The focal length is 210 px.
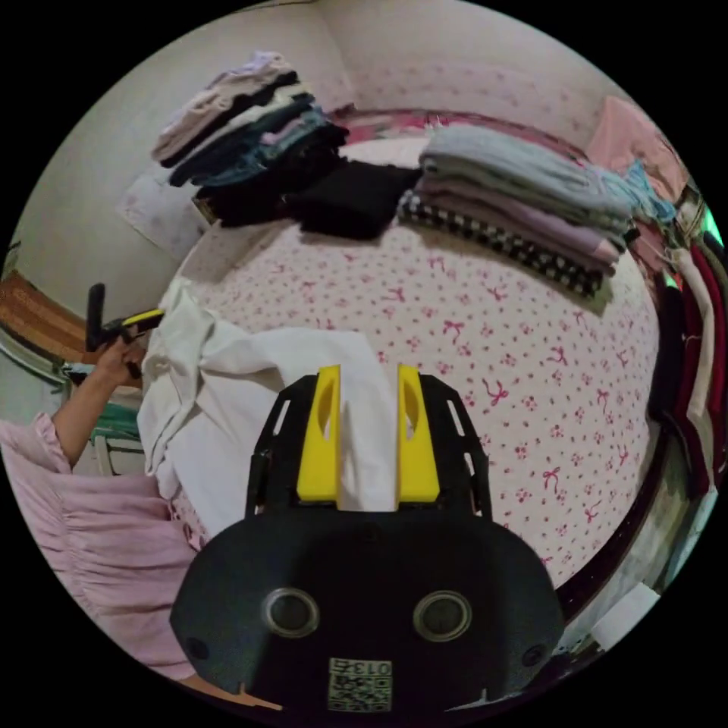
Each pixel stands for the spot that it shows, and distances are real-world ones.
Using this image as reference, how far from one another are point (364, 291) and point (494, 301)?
0.213 metres

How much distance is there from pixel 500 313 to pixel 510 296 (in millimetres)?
43

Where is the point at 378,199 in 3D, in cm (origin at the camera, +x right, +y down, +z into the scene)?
(2.8, -34.3, 34.9)

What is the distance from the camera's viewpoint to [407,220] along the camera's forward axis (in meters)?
0.378

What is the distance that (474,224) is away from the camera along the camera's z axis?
0.986 feet

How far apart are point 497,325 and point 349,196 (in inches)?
14.55

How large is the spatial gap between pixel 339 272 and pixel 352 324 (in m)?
0.123

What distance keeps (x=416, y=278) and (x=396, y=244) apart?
99 mm

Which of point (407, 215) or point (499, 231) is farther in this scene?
point (407, 215)

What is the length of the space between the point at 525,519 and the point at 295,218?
0.786 meters

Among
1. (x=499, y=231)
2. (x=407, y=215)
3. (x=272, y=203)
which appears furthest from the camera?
(x=272, y=203)

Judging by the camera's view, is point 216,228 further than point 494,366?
Yes

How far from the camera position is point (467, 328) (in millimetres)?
285

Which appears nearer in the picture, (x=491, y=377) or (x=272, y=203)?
(x=491, y=377)

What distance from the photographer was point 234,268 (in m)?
0.480

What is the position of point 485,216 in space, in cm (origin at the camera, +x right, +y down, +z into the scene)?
(21.1, -26.6, 27.7)

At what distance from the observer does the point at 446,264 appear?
0.328 m

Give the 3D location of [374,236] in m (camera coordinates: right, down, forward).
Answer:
(0.020, -0.265, 0.376)

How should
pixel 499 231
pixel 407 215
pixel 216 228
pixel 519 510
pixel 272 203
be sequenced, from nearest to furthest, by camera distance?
pixel 519 510 → pixel 499 231 → pixel 407 215 → pixel 272 203 → pixel 216 228

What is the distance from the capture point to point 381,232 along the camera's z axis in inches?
15.23

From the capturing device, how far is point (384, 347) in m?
0.304

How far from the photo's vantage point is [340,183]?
0.367 m

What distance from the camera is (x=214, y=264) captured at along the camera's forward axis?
52.8 centimetres
